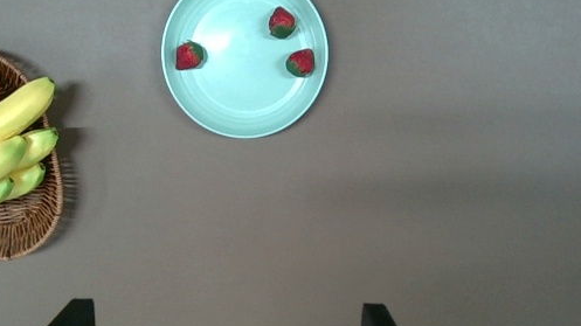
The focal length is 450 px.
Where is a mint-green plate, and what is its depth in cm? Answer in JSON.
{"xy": [242, 94], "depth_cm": 56.8}
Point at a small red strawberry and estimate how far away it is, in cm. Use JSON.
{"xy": [281, 21], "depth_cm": 52.1}
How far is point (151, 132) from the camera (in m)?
0.590
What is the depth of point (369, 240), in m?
0.605
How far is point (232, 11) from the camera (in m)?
0.549
